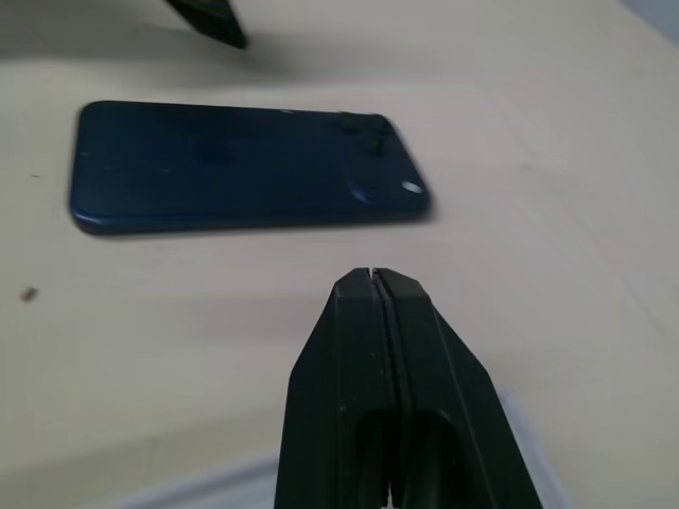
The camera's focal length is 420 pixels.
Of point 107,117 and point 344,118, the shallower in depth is point 107,117.
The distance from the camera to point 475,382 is 6.2cm.
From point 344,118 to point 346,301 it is 18.0cm.
